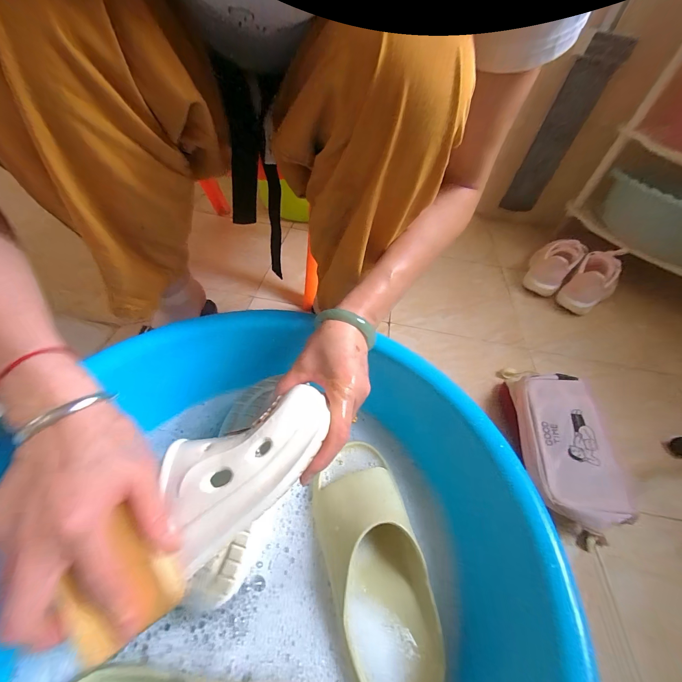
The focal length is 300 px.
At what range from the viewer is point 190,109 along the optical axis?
0.697ft

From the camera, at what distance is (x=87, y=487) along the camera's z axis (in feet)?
0.62

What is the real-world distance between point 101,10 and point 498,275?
0.86m

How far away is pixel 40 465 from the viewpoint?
7.60 inches

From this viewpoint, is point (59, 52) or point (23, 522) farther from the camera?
point (23, 522)

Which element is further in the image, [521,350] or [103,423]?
[521,350]

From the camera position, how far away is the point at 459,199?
1.064 feet

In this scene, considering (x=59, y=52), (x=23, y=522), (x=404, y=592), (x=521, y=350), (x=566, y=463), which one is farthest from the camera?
(x=521, y=350)

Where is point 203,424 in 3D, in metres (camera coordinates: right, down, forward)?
(-0.185, 0.112, 0.407)

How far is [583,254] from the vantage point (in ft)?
2.36

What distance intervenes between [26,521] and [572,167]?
1224 millimetres

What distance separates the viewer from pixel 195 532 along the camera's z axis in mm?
235

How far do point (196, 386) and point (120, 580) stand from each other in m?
0.24

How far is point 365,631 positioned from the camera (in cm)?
27.9

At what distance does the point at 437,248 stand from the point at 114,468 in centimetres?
34.5

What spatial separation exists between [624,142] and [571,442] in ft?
2.62

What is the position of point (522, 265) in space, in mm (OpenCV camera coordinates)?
(497, -208, 826)

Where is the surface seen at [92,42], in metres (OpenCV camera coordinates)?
(-0.132, -0.159, 0.161)

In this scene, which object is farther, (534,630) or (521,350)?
(521,350)

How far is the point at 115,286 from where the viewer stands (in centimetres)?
30.0

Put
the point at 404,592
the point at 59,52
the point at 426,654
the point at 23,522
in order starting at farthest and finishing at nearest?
the point at 404,592 → the point at 426,654 → the point at 23,522 → the point at 59,52

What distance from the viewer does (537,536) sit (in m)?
0.26

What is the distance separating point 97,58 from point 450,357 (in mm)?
611
